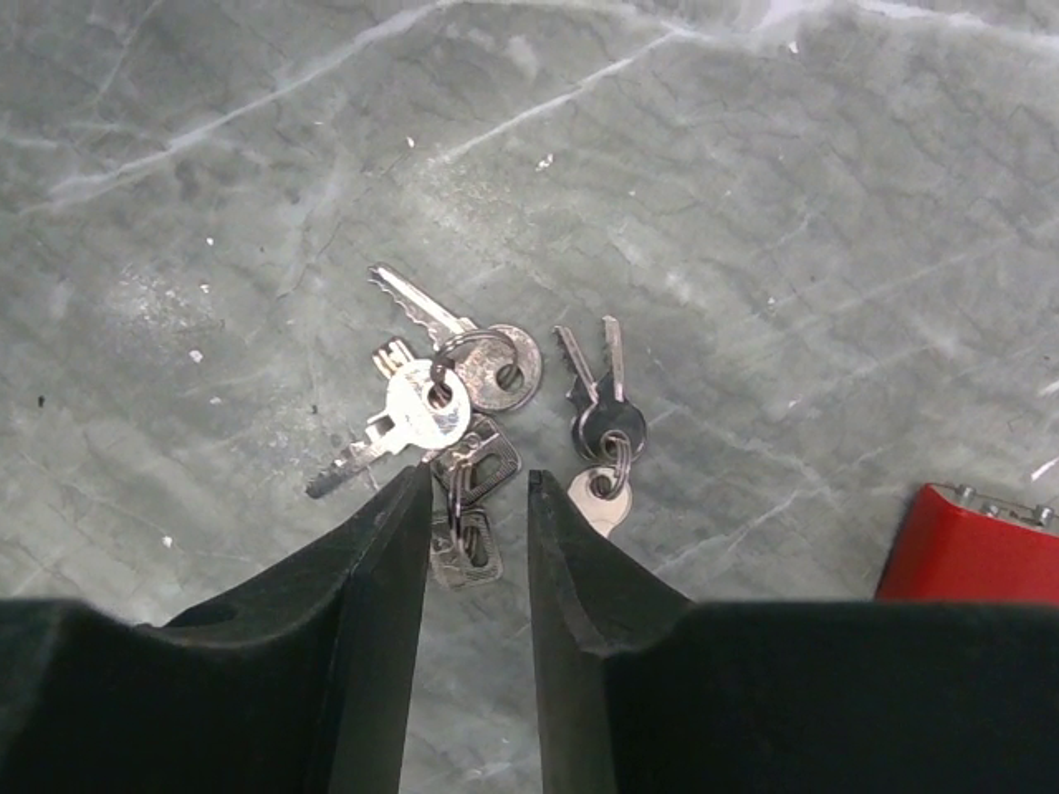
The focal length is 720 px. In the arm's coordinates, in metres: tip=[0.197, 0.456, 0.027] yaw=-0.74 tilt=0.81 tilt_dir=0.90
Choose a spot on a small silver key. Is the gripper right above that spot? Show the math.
Small silver key: pixel (424, 420)
Going straight down, the gripper lands at: (482, 472)
Offset right in the image ≈ -0.014 m
Offset up in the image ≈ 0.012 m
Image right, in the arm's axes = (cos(yaw), sin(yaw)) = (cos(-0.74), sin(-0.74)) = (0.738, -0.674)
Image up, in the arm's axes = (-sin(yaw), cos(yaw)) = (0.674, 0.738)
Move = offset right × image right + offset up × image up = -0.014 × (0.738, -0.674) + 0.012 × (0.674, 0.738) = (-0.002, 0.018) m
Target = tip + move = (0.197, 0.456) + (-0.002, 0.018) = (0.195, 0.474) m
Length of the move = √((-0.002)² + 0.018²) = 0.018 m
Lined up (within 0.02 m)? 0.018 < 0.02, so yes
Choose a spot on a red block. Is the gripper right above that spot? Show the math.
Red block: pixel (983, 550)
Going straight down, the gripper lands at: (482, 472)
Offset right in the image ≈ 0.100 m
Offset up in the image ≈ -0.012 m
Image right, in the arm's axes = (cos(yaw), sin(yaw)) = (cos(-0.74), sin(-0.74)) = (0.738, -0.674)
Image up, in the arm's axes = (-sin(yaw), cos(yaw)) = (0.674, 0.738)
Move = offset right × image right + offset up × image up = 0.100 × (0.738, -0.674) + (-0.012) × (0.674, 0.738) = (0.066, -0.076) m
Target = tip + move = (0.197, 0.456) + (0.066, -0.076) = (0.263, 0.380) m
Length of the move = √(0.066² + (-0.076)²) = 0.101 m
Lined up (within 0.02 m)? 0.101 ≥ 0.02, so no
